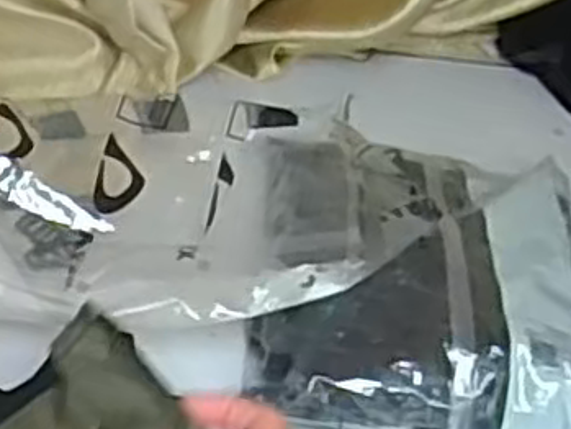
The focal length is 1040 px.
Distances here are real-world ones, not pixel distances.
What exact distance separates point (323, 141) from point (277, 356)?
8.21 inches

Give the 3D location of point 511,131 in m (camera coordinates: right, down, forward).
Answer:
(0.214, -0.081, 1.039)

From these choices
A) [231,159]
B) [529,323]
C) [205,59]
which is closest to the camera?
[529,323]

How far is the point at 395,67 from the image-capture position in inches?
41.91

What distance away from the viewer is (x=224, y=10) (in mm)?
928

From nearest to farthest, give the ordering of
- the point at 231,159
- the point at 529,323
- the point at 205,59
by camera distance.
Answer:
the point at 529,323, the point at 231,159, the point at 205,59

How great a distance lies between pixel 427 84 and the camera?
3.478 ft

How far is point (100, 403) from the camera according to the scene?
1.617 feet

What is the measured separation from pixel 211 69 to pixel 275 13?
8.5cm

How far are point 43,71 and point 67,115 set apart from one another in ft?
0.354

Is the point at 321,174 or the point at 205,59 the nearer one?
the point at 321,174

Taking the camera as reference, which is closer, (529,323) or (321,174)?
(529,323)

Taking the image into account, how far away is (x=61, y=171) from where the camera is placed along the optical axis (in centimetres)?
85.1

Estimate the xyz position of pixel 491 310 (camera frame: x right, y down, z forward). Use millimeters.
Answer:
(134, 62, 718)

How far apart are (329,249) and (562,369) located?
163 millimetres

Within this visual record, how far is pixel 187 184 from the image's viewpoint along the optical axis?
0.785 metres

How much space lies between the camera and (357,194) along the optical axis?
78.3cm

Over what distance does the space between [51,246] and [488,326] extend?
0.320 meters

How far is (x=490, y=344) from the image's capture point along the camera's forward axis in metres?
0.685

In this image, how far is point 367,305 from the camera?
72.0 cm

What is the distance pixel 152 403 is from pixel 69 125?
0.410 meters

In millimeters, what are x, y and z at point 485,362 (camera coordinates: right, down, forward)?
(122, 92, 682)
